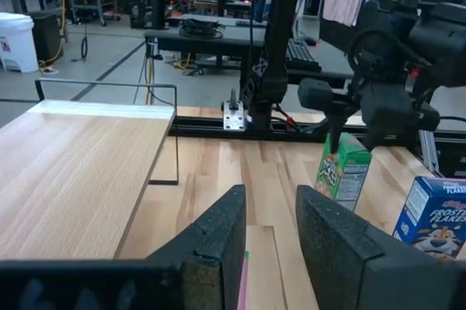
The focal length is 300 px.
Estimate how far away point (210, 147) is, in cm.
65.4
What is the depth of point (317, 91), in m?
0.397
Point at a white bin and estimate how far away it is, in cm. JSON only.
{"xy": [9, 25], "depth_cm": 316.4}
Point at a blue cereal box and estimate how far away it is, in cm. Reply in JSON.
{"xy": [445, 202], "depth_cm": 36.1}
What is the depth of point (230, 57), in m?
1.040
